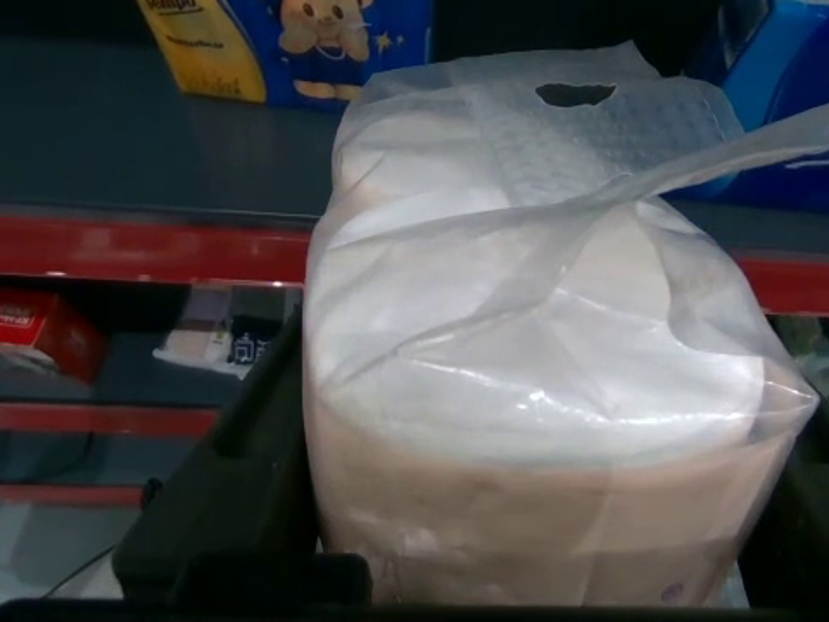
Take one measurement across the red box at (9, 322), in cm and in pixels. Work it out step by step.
Physical size ~ 7.5 cm
Edges: (4, 357), (14, 289)
Size in the image = sqrt((14 - 4)**2 + (357 - 289)**2) = 69 px
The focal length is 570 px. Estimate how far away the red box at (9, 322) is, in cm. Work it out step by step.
Distance = focal length * physical size / size in the image = 570 * 7.5 / 69 = 62.0 cm
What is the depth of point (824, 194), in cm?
35.5
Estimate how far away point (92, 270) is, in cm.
34.7
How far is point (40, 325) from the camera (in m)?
0.607
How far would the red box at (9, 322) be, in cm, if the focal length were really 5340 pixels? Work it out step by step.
Distance = focal length * physical size / size in the image = 5340 * 7.5 / 69 = 580.4 cm
